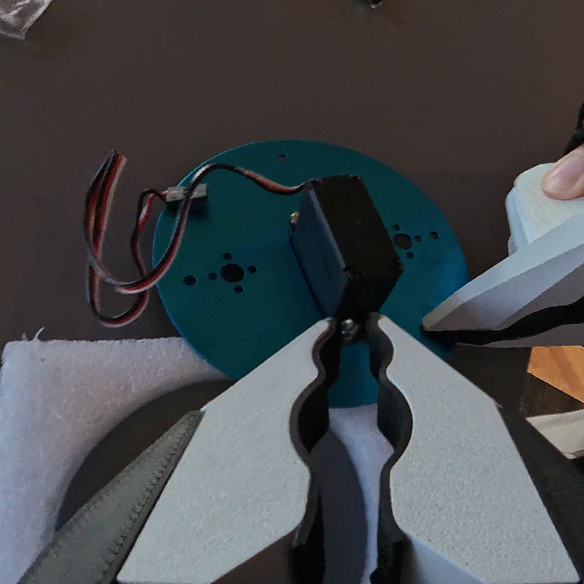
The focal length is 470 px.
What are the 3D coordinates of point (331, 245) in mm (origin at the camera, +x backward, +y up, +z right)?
(-147, 13, 13)

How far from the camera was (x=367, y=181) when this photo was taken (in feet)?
0.67

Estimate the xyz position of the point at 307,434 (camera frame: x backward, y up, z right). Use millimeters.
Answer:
(-99, -32, 4)

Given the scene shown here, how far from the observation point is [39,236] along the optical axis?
178 mm

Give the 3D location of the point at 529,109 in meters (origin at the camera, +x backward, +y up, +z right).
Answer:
(-0.290, 0.110, 0.149)

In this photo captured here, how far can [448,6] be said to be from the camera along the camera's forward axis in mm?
321

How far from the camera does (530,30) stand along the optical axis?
335 millimetres

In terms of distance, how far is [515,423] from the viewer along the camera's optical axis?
0.272ft

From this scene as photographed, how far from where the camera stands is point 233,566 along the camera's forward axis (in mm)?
63

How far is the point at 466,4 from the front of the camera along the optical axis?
0.33 m

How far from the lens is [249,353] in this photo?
0.520 feet

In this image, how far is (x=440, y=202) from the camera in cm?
23.1
